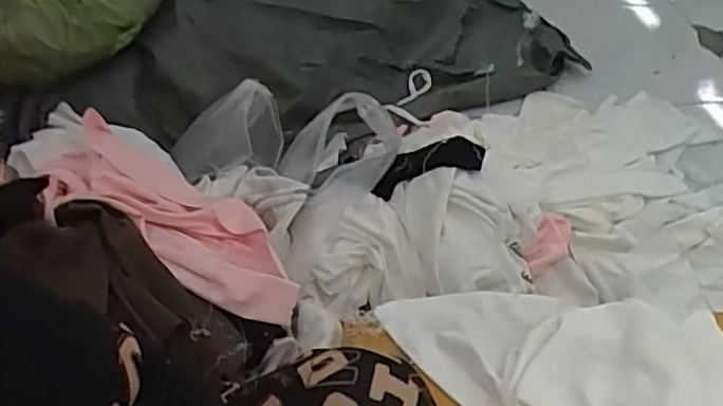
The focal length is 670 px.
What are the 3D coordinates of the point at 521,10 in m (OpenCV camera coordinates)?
(0.365, -0.439, 1.521)

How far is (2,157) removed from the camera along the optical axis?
3.142 feet

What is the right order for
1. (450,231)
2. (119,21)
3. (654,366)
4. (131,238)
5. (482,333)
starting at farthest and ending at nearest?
(119,21)
(450,231)
(131,238)
(482,333)
(654,366)

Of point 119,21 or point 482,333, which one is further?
point 119,21

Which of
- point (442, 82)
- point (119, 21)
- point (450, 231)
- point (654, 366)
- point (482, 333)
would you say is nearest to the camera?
point (654, 366)

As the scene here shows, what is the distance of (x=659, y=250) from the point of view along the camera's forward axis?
3.192ft

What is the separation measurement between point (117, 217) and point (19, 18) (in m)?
0.380

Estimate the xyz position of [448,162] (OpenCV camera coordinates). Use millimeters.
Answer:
(123, -57, 942)

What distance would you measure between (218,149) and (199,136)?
0.125ft

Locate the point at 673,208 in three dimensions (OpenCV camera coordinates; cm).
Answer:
(46.7, 0.9, 99.8)

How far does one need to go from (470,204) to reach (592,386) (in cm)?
37.7

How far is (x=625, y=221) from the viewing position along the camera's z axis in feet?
3.220

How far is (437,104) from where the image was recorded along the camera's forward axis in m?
1.317

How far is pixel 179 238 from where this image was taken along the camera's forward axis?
33.10 inches

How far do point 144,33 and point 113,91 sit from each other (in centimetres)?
10.7

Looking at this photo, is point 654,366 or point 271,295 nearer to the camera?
point 654,366

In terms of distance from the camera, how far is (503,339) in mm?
664

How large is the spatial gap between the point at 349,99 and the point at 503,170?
0.262 meters

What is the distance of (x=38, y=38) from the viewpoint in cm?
96.8

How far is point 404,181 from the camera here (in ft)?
3.085

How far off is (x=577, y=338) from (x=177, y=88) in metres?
0.727

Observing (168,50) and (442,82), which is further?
(442,82)

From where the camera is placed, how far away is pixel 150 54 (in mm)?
1090
